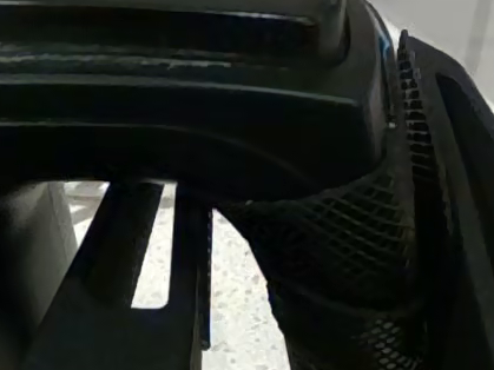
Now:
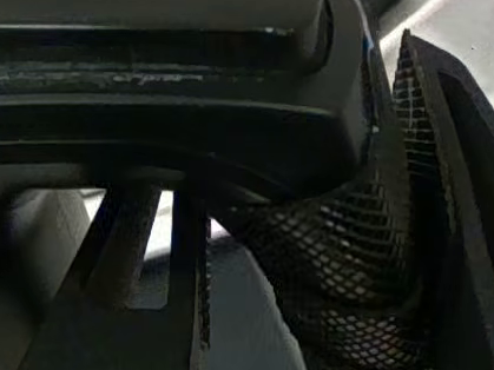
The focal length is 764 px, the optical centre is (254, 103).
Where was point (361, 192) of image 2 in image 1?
on the gripper
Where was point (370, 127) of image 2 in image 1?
on the gripper
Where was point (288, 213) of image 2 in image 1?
on the gripper
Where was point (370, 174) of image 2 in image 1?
on the gripper
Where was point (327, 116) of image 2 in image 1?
on the gripper
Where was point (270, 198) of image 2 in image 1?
on the gripper
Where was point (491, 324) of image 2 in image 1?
on the gripper
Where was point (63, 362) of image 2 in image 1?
on the gripper
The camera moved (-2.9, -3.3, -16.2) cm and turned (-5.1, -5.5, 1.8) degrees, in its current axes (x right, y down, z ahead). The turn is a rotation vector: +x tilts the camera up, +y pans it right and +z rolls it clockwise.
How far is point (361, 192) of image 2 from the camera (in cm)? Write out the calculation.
Match in image 1: it moves with the camera, so can't triangulate
Depth ≈ 8.9 cm
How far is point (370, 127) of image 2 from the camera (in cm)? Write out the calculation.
Match in image 1: it moves with the camera, so can't triangulate
Depth ≈ 9.1 cm
